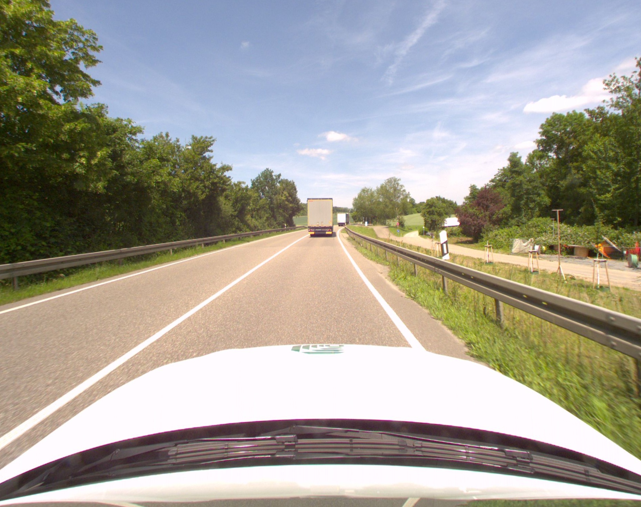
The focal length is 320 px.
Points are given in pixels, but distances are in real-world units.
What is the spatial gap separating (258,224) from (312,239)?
17780 millimetres

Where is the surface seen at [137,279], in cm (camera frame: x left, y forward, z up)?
(520, 917, -72)

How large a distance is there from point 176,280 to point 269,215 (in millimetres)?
44281

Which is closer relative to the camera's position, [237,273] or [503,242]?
[237,273]

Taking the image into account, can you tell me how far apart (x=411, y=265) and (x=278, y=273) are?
3.98 meters

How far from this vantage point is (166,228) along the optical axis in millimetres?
20822

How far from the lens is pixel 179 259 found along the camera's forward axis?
47.0ft

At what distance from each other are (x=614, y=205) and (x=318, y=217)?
36.8 meters

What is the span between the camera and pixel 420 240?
6510cm

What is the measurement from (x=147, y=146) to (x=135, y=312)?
46.8ft

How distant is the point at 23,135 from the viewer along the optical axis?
9407 mm

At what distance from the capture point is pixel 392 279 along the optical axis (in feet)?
28.1

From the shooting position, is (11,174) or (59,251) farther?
(59,251)

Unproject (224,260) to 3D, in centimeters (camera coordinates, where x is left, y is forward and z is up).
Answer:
(409, 1372, -26)

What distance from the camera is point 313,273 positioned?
9778mm

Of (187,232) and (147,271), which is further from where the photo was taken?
(187,232)

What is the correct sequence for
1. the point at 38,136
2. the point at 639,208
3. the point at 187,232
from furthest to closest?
1. the point at 639,208
2. the point at 187,232
3. the point at 38,136

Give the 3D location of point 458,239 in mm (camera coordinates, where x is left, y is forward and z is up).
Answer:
(-25434, 60894, 2765)

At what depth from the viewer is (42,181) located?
11.8m

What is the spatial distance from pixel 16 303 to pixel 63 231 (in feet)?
23.1

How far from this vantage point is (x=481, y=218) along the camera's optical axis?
170 feet

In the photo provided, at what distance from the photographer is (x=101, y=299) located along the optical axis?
6.85 m

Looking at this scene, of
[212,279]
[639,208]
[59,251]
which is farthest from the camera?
[639,208]
